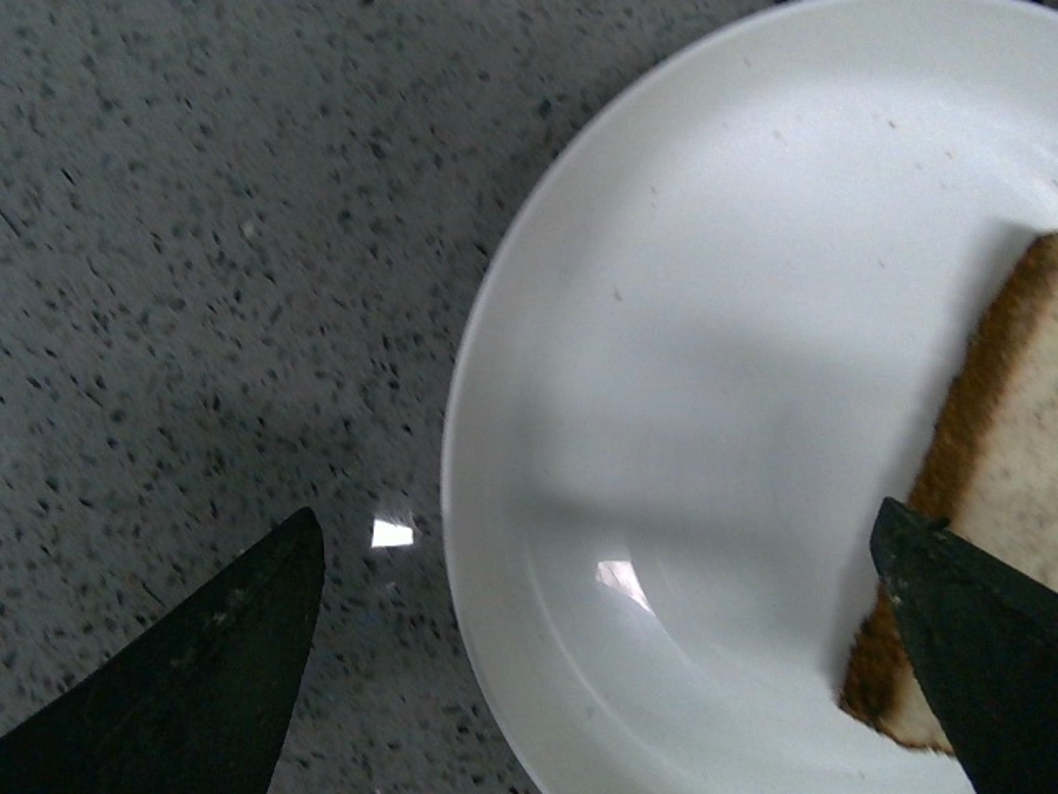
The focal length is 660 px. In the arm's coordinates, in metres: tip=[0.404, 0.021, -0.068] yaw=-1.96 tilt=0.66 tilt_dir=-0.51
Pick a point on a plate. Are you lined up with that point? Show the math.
Plate: pixel (713, 382)
Going straight down, the gripper lands at: (562, 518)
Error right in the image ≈ 0.032 m
Error up in the image ≈ 0.028 m
Image right, in the arm's axes = (cos(yaw), sin(yaw)) = (cos(-1.96), sin(-1.96)) = (-0.379, -0.925)
Image up, in the arm's axes = (-sin(yaw), cos(yaw)) = (0.925, -0.379)
Move = error right * image right + error up * image up = 0.032 * (-0.379, -0.925) + 0.028 * (0.925, -0.379) = (0.014, -0.040) m
Target = tip + move = (0.404, 0.021) + (0.014, -0.040) = (0.418, -0.019) m
Distance to move = sqrt(0.014^2 + (-0.040)^2) = 0.042 m
Lined up (within 0.02 m)? 0.042 >= 0.02, so no
